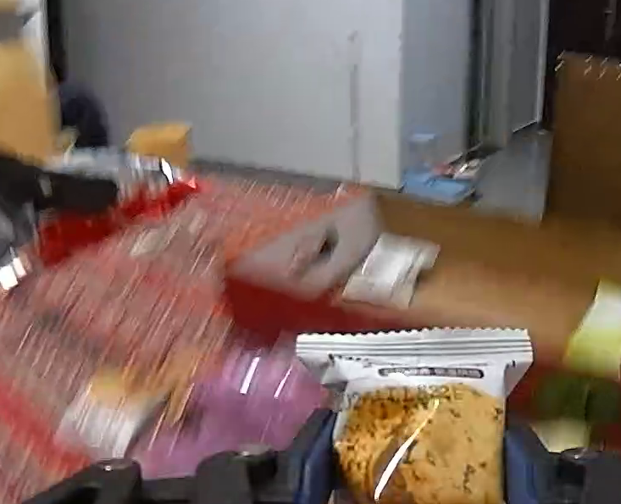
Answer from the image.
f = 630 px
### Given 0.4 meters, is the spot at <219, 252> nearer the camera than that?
no

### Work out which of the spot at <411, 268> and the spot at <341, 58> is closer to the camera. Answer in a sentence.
Of the spot at <411, 268> and the spot at <341, 58>, the one in front from the camera's view is the spot at <411, 268>.

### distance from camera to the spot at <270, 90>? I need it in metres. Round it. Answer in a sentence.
In camera coordinates, the spot at <270, 90> has a depth of 3.4 meters.

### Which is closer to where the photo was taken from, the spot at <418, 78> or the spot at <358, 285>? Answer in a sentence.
Comparing the spot at <418, 78> and the spot at <358, 285>, the smaller distance from the camera belongs to the spot at <358, 285>.

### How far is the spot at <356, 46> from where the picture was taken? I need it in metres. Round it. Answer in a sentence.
The camera is separated from the spot at <356, 46> by 3.0 meters.

